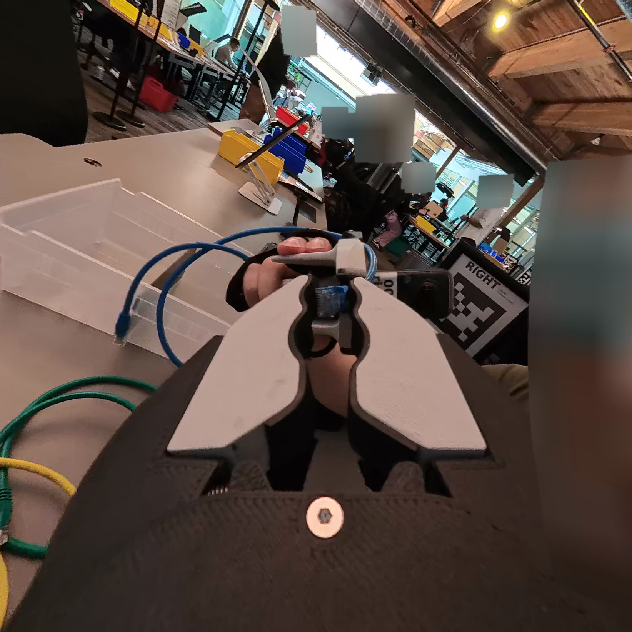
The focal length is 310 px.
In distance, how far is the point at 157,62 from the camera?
3.772 meters

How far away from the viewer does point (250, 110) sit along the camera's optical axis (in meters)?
2.866

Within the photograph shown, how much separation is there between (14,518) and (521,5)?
5.946 meters

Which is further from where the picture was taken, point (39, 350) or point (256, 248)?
point (256, 248)

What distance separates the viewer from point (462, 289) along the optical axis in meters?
0.788

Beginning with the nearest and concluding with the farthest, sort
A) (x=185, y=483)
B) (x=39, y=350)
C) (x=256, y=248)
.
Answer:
(x=185, y=483) < (x=39, y=350) < (x=256, y=248)

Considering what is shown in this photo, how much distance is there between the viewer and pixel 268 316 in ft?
0.341

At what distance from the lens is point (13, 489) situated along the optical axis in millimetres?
262

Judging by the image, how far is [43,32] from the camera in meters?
0.781

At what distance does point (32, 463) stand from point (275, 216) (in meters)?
1.063

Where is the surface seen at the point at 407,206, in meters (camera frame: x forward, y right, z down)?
(4.528, 1.403, -1.675)

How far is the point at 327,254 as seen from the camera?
176mm

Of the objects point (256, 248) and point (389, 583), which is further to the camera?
point (256, 248)

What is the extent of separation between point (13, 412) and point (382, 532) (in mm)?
374

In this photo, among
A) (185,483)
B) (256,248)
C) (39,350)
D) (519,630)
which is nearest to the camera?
(519,630)

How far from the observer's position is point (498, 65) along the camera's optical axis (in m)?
4.598

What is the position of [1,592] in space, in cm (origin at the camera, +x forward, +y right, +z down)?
(21.9, -19.9, 17.5)

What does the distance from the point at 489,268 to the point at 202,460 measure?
0.824 meters

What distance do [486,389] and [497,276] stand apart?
0.777 meters

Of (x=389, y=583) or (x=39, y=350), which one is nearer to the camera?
(x=389, y=583)

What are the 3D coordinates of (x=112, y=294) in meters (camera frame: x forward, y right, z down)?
(0.366, -0.229, -0.026)

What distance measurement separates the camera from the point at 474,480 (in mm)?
58

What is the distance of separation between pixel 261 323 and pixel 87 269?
0.338 meters
